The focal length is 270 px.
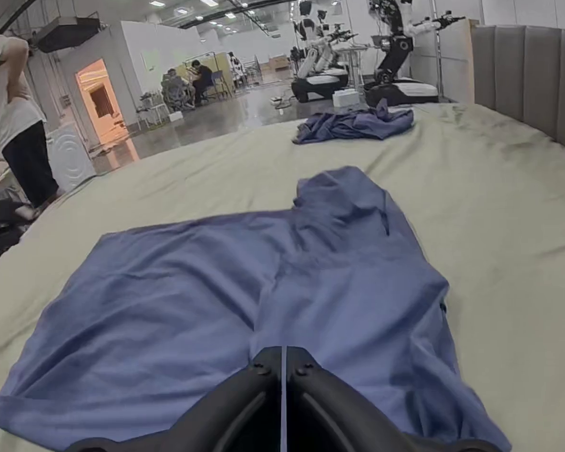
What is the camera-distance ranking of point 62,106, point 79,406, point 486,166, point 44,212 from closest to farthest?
point 79,406
point 486,166
point 44,212
point 62,106

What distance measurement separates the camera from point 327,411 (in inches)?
2.59

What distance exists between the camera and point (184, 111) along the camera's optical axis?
5.94 meters

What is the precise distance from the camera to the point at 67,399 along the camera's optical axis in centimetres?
20.1

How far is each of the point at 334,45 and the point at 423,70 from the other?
1293 mm

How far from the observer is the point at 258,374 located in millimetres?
83

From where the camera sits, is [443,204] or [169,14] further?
[169,14]

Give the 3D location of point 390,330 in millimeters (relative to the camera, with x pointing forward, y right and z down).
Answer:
(211, 94, 89)

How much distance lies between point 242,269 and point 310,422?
0.26 meters

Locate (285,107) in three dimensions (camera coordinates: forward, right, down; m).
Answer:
(3.730, 0.048, -1.722)

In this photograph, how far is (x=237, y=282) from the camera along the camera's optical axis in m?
0.32

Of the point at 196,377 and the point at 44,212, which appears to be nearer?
the point at 196,377

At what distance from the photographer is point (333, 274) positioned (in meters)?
0.28

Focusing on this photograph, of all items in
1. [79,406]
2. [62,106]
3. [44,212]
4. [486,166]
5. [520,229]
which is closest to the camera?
[79,406]

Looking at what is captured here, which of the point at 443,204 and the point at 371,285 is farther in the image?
the point at 443,204

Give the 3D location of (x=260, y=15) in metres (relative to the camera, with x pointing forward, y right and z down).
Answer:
(5.666, -0.580, -5.476)

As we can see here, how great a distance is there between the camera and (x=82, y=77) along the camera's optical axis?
529.6 cm

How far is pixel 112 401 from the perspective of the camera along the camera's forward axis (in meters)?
0.20

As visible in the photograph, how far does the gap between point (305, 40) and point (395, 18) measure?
5.899ft

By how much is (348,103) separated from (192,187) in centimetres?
304.9

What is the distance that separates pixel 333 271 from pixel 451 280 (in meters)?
0.14

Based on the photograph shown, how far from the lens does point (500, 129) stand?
60.5 centimetres

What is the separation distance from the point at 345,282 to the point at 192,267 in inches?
7.86
